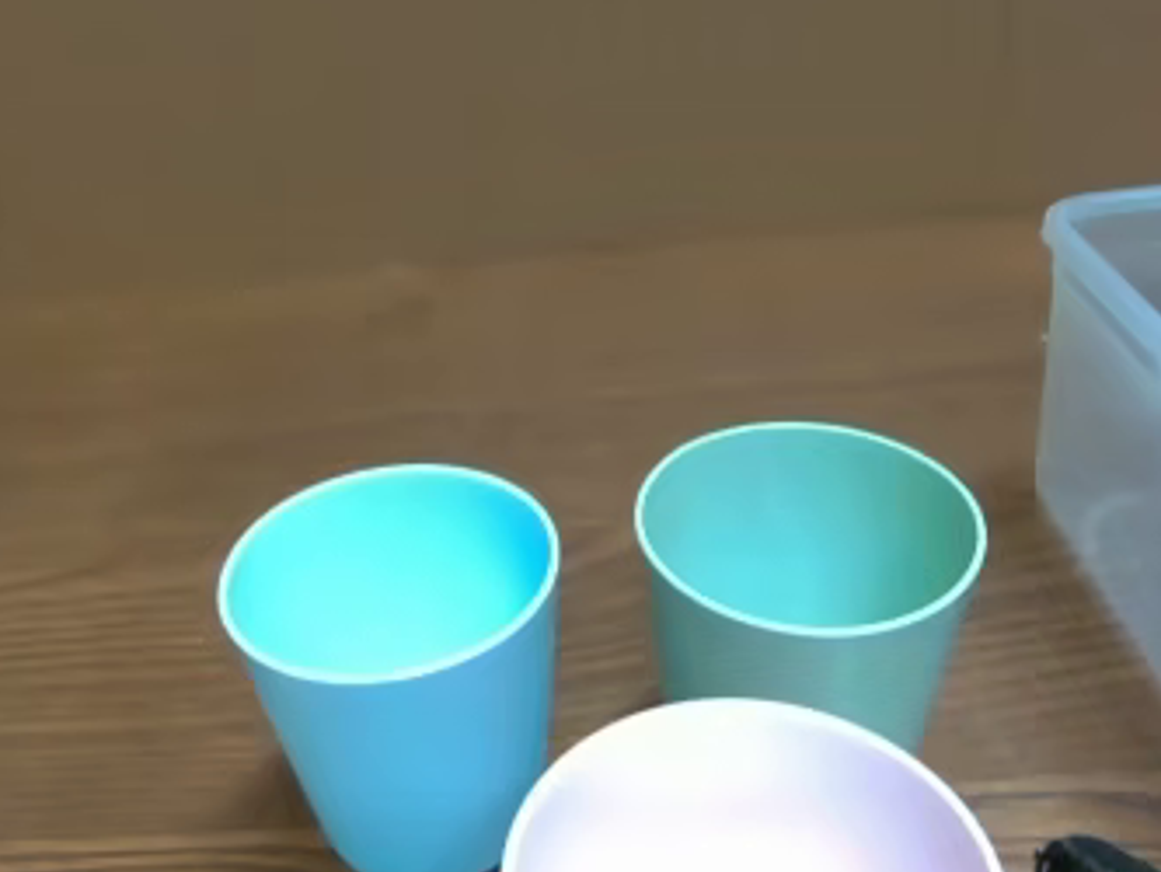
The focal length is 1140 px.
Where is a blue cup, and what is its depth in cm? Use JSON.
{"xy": [388, 577], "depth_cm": 29.0}
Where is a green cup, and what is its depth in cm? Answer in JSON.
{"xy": [814, 535], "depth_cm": 29.4}
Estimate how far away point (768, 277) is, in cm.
54.6
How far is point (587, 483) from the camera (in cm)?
41.6
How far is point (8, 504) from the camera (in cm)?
44.5
